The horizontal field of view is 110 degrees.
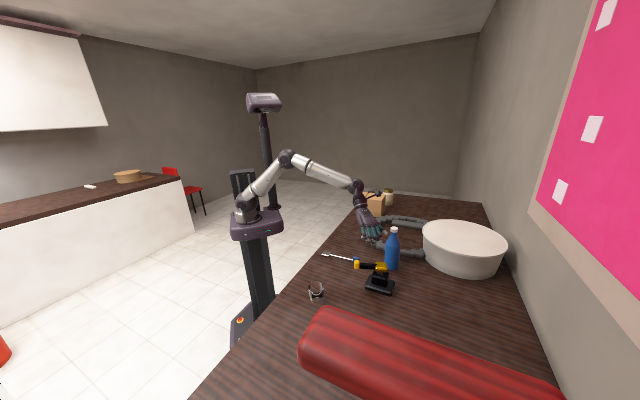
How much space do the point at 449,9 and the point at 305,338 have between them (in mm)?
3644

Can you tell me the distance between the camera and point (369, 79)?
435.8 cm

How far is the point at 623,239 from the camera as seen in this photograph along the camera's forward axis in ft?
1.583

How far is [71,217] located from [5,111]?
44.44 inches

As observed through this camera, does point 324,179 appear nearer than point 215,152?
Yes

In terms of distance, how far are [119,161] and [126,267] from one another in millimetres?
1586

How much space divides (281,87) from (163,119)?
260.5 centimetres

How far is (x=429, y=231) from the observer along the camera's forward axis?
1182mm

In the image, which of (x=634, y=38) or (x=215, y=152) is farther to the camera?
(x=215, y=152)

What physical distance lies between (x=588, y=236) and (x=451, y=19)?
350.1cm

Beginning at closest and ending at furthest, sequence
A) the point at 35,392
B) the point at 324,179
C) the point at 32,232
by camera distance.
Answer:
the point at 324,179 → the point at 35,392 → the point at 32,232

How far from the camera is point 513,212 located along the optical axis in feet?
3.743

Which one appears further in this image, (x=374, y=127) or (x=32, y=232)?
(x=374, y=127)

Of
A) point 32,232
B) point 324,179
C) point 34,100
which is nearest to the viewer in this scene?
point 324,179

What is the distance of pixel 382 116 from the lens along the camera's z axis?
447.9 cm

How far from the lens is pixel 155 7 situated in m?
2.232

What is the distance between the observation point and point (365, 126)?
4.690 meters

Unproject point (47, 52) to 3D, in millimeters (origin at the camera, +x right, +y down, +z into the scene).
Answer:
(-2795, -1513, 2314)

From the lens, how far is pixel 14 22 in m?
2.129

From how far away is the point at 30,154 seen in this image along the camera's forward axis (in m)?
2.545

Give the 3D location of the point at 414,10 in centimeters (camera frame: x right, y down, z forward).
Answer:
(108.5, -217.5, 258.9)

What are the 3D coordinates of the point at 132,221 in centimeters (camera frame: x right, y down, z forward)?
(-227.3, 26.1, 273.4)

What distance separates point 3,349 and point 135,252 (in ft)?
3.993
